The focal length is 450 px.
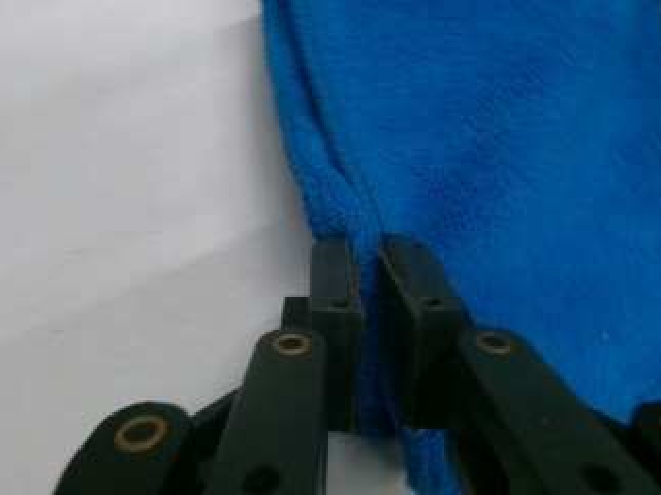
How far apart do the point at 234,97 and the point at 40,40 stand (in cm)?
5.9

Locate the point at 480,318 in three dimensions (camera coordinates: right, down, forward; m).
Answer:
(0.035, 0.016, 0.104)

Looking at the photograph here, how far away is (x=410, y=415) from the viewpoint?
7.7 centimetres

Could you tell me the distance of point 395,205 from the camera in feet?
0.360

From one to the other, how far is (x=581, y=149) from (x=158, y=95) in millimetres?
129

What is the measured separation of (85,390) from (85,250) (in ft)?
0.113

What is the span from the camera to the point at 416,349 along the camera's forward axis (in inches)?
2.89

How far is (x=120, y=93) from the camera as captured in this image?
13.1 cm

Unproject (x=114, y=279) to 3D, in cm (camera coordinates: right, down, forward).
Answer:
(-5.4, 0.8, 11.0)

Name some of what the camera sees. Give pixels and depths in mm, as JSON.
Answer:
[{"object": "blue cloth", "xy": [523, 176], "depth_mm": 123}]

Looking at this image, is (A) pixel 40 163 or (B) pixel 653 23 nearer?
(A) pixel 40 163

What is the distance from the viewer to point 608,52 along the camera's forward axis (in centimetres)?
15.8

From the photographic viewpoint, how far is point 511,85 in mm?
140

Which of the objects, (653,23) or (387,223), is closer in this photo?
(387,223)

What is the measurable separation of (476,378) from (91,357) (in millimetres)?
86

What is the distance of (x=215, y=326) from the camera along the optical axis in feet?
0.369

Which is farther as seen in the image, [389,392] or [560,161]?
[560,161]

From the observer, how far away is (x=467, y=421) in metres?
0.067
